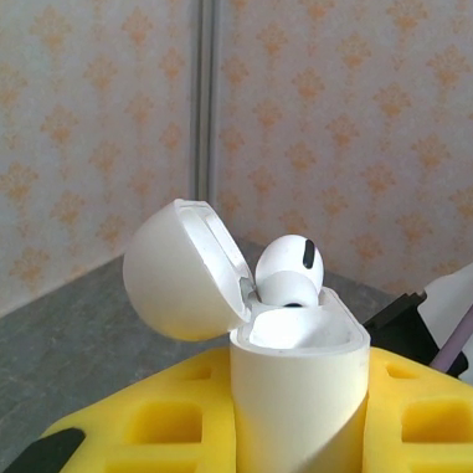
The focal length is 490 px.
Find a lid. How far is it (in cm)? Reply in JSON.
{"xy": [189, 281], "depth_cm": 6.4}
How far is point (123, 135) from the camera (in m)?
0.757
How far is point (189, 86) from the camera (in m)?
0.856
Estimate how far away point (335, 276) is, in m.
0.781
